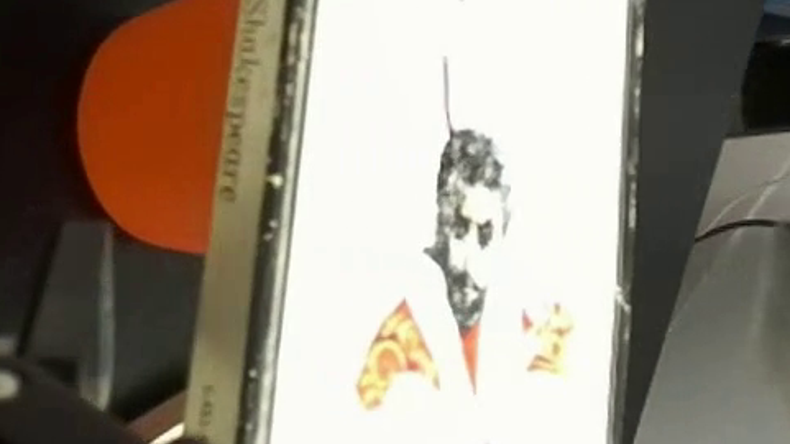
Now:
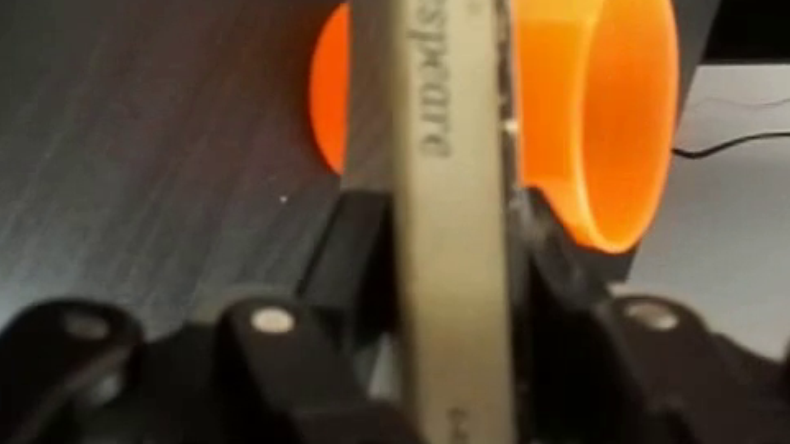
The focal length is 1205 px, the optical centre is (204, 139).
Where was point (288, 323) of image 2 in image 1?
on the gripper
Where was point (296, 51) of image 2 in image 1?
[54, 72]
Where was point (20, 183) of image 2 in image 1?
out of view
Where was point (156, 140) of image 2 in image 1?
out of view
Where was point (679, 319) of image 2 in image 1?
on the gripper
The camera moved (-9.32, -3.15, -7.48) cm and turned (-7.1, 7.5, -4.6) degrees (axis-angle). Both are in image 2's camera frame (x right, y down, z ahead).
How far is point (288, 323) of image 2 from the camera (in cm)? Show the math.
Same point in image 1: it moves with the camera, so can't triangulate
Depth ~ 12.1 cm
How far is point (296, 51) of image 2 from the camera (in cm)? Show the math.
Same point in image 1: (54, 72)
Lens distortion: small
With the camera's turn undone = (54, 72) rotated by (7.1, -7.5, 4.6) degrees = (-101, -102)
Parallax in x = -101 - 296 = -397 px
Pixels from centre = -101 - 204 = -305 px
Depth = (focal length * move right - pixels from centre * move ahead) / parallax = (1205 * (-9.32) - (-305) * (-7.48)) / (-397) = (-11230.6 - 2281.4) / (-397) = -13512 / (-397) = 34.0 cm
